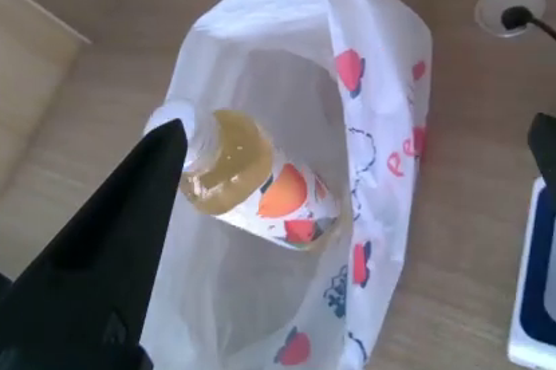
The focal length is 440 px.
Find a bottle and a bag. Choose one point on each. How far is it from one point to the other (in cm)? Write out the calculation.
Bottle: at (235, 176), depth ≈ 25.6 cm
Bag: at (362, 89), depth ≈ 28.8 cm
Difference across the image ≈ 9.5 cm
Depth difference = 28.8 − 25.6 = 3.2 cm
Straight-line distance = √(difference across the image² + depth difference²) = √(9.5² + 3.2²) = 10.0 cm
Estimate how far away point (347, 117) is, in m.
0.299
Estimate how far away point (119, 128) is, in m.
0.547
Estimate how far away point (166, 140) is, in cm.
11.3
